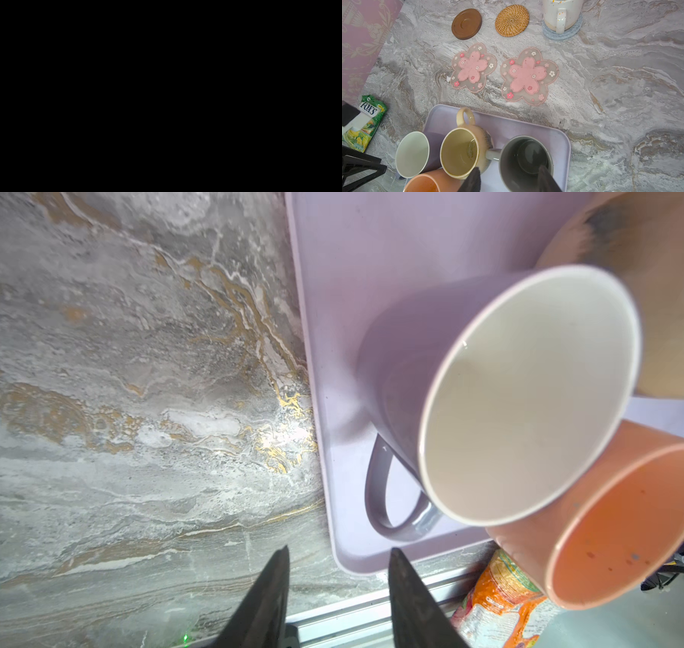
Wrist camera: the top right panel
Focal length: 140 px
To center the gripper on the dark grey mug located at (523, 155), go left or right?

right

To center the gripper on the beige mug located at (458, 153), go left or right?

left

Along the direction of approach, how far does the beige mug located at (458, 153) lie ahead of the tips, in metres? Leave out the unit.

0.155

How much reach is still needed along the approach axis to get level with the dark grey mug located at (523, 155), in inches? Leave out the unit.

6.0

